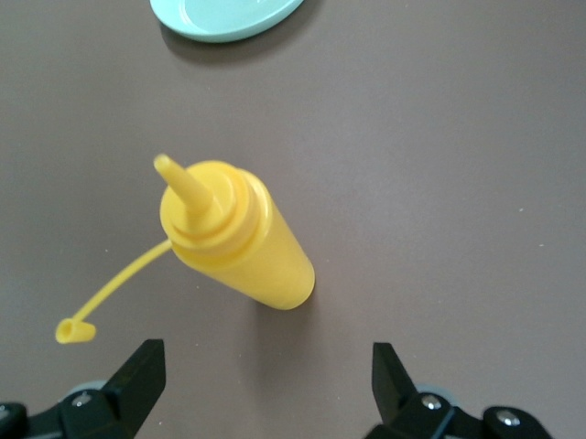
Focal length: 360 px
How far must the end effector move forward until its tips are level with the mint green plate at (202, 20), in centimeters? Approximately 26.0cm.
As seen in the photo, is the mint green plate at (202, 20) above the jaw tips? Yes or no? Yes.
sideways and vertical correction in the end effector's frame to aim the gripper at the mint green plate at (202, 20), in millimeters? Shift 90mm to the left and 255mm up.
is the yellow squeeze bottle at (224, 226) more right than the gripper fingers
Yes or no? no
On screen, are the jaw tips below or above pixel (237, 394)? The jaw tips appear above pixel (237, 394) in the image.
